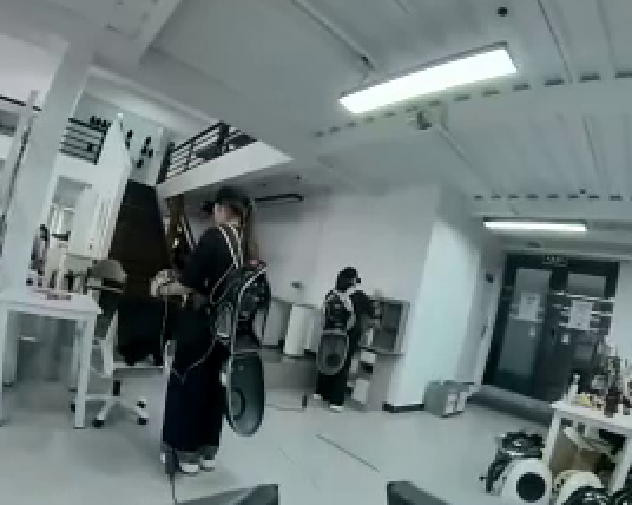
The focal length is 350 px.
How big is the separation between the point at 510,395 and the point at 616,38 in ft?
16.890

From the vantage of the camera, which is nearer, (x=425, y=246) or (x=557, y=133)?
(x=557, y=133)

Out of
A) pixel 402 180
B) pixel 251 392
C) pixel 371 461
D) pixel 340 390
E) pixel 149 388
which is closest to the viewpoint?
pixel 251 392

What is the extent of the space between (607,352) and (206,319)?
3663mm

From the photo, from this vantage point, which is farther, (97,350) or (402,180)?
(402,180)

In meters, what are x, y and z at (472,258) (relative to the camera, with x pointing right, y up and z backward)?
(2.247, -0.042, -4.880)

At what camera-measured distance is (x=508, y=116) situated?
8.005 feet

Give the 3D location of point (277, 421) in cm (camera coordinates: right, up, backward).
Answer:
(-34.7, -142.6, -280.9)

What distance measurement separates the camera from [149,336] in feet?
6.985

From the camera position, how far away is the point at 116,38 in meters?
2.560

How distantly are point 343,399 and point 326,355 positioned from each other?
0.524m

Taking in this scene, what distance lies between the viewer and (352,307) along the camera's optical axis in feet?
12.459

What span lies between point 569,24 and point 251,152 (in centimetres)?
397.2

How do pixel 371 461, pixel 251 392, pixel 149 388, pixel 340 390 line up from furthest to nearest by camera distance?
pixel 340 390 > pixel 149 388 > pixel 371 461 > pixel 251 392

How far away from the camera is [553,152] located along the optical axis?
2.965 m

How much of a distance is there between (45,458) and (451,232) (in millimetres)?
4558

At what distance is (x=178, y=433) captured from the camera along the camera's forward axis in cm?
170.7

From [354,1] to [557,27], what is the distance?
3.955 feet

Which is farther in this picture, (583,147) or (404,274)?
(404,274)

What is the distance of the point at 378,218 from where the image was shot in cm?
467.7

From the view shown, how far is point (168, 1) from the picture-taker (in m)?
2.024

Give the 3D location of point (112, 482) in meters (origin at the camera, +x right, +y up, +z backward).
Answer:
(-1.043, -1.102, -1.420)

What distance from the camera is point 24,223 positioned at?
2.264m
